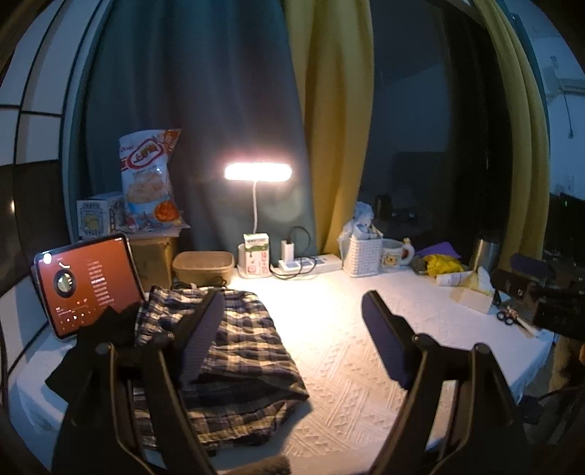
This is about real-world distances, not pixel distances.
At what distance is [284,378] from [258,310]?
16.1 centimetres

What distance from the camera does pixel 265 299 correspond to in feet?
1.670

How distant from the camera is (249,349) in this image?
1.027 feet

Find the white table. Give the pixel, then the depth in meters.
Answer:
(347, 358), 0.337 meters

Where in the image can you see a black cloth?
(97, 347)

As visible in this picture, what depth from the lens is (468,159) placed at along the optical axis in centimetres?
84.8

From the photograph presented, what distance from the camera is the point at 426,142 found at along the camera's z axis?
2.859ft

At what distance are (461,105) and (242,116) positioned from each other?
1.150m

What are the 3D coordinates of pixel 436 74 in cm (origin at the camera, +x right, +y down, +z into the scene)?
(78.2, -87.3, 76.5)

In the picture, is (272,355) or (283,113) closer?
(272,355)

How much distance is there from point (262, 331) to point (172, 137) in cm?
56.7

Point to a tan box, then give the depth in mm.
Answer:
[203,265], 538 mm

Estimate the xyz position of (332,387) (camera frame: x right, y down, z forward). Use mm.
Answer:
(65, 224, 280)

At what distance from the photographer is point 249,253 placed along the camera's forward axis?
0.587 m

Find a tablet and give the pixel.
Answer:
[88,285]

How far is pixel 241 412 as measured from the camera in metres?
0.221

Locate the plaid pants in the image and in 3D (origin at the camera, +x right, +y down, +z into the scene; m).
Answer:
(234,351), at (-0.084, 0.172, 0.305)

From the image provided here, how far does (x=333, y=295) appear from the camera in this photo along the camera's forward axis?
20.94 inches

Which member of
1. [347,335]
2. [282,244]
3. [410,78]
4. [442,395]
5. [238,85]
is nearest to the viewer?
[442,395]

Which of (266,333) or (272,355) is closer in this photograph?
(272,355)

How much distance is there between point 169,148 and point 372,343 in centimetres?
70.1

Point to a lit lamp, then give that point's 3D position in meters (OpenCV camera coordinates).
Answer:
[258, 172], at (-0.071, -0.149, 0.489)

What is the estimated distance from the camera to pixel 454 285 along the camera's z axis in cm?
51.4
